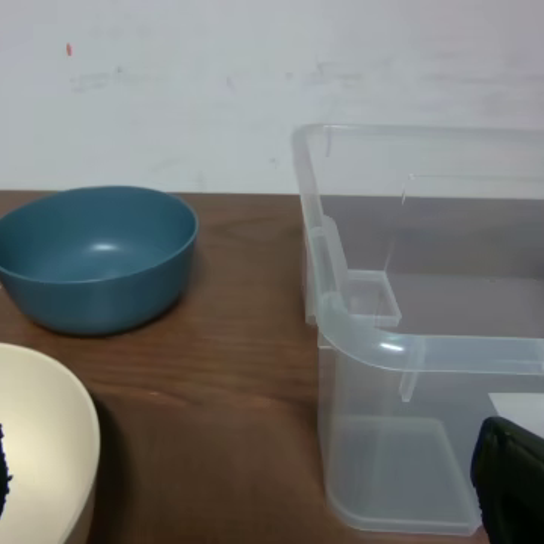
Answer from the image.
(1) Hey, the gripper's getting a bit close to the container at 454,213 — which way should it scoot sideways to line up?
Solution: right
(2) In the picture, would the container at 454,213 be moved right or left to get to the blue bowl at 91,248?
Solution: left
